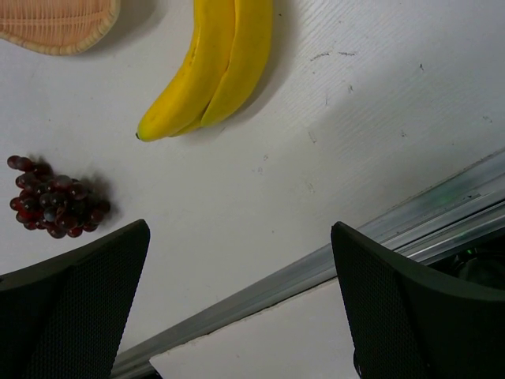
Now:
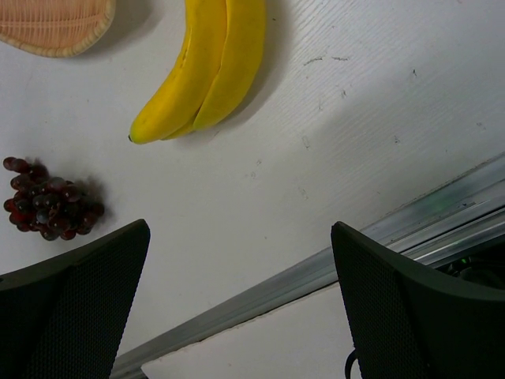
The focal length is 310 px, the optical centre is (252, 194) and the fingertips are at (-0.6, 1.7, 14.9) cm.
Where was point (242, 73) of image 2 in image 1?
[251, 69]
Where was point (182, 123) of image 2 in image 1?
[190, 120]
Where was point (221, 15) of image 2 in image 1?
[229, 12]
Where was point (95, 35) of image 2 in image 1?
[100, 33]
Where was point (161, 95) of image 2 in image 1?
[170, 92]
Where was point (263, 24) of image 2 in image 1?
[270, 20]
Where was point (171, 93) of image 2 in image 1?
[181, 90]
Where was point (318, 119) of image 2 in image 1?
[325, 114]
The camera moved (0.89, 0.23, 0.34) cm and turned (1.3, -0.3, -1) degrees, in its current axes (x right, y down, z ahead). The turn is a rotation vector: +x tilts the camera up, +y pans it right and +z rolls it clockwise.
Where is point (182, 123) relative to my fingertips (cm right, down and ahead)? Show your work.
Match in image 1: (190, 120)
Lens distortion: small
Corrected for the turn = (190, 120) rotated by (-1.3, 0.3, 1) degrees = (193, 126)
Parallax in x = 193 - 182 = 11 px
Pixels from centre = 193 - 252 = -59 px
Depth = (focal length * move right - pixels from centre * move ahead) / parallax = (310 * 0.89 - (-59) * 0.34) / 11 = (275.9 - (-20.06)) / 11 = 295.96 / 11 = 26.9 cm
Right of the camera = (x - centre x) * depth / focal length = (182 - 252) * 26.9 / 310 = -6.1 cm
Down from the camera = (y - centre y) * depth / focal length = (123 - 194) * 26.9 / 310 = -6.2 cm
Offset = (right, down, depth) - fingertips = (-6.1, -6.2, 26.9) - (-0.6, 1.7, 14.9) = (-5.5, -7.9, 12.0) cm
Between the fingers? no
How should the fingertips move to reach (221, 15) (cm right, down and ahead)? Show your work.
Match in image 1: (229, 12)
Lens distortion: small
Corrected for the turn = (229, 12) rotated by (-1.3, 0.3, 1) degrees = (234, 21)
Parallax in x = 234 - 221 = 13 px
Pixels from centre = 234 - 252 = -18 px
Depth = (focal length * move right - pixels from centre * move ahead) / parallax = (310 * 0.89 - (-18) * 0.34) / 13 = (275.9 - (-6.12)) / 13 = 282.02 / 13 = 21.7 cm
Right of the camera ~ -2.2 cm
Down from the camera ~ -12.7 cm
Offset = (right, down, depth) - fingertips = (-2.2, -12.7, 21.7) - (-0.6, 1.7, 14.9) = (-1.6, -14.4, 6.8) cm
Between the fingers? no
